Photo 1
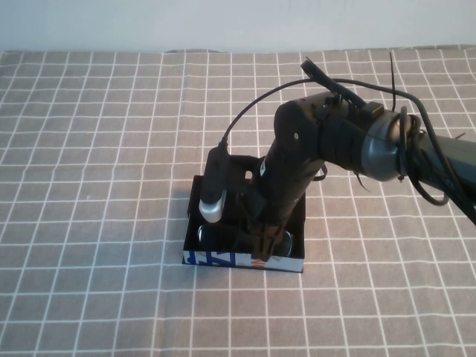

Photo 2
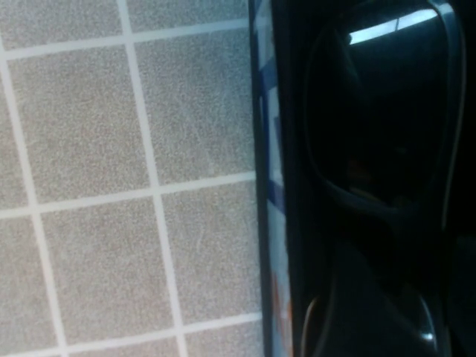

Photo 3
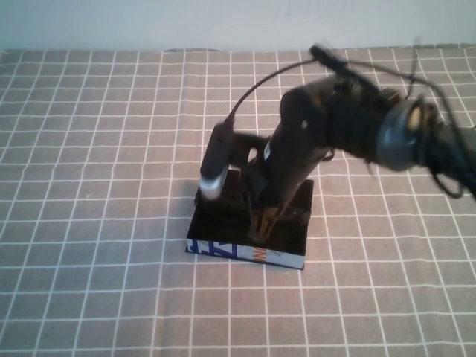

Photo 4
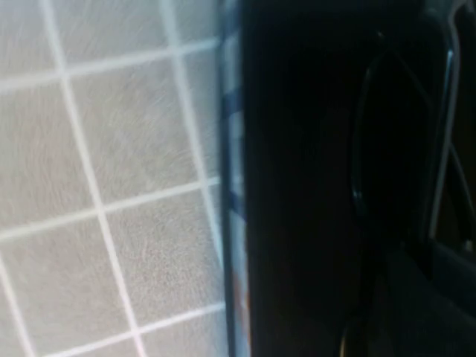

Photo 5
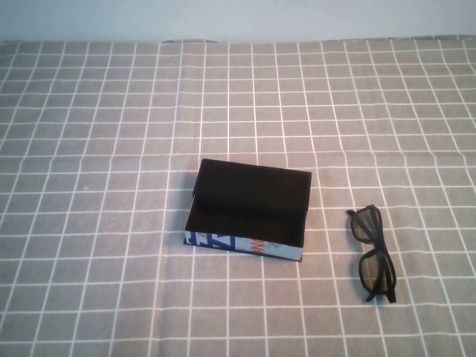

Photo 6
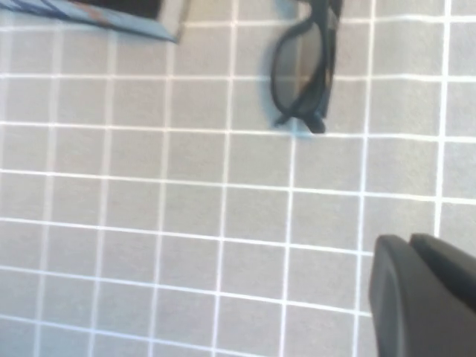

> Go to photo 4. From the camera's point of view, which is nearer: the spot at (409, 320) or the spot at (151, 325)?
For the spot at (409, 320) versus the spot at (151, 325), closer to the camera is the spot at (409, 320).
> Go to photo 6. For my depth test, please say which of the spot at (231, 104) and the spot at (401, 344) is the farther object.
Between the spot at (231, 104) and the spot at (401, 344), the greater distance from the camera belongs to the spot at (231, 104).
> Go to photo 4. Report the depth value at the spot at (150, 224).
From where the picture was taken, the spot at (150, 224) is about 18.1 cm away.
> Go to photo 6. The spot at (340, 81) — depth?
The spot at (340, 81) has a depth from the camera of 32.3 cm.
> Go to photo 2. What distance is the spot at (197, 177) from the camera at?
Measured from the camera, the spot at (197, 177) is 15.6 cm away.
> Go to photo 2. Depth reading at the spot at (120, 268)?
The range from the camera to the spot at (120, 268) is 15.8 cm.
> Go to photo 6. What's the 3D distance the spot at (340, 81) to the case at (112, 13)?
The spot at (340, 81) and the case at (112, 13) sit about 17.2 cm from each other.
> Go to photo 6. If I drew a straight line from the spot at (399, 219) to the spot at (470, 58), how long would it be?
The actual distance between the spot at (399, 219) and the spot at (470, 58) is close to 11.7 cm.
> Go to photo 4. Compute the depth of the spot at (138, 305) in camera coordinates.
Measured from the camera, the spot at (138, 305) is 18.4 cm away.
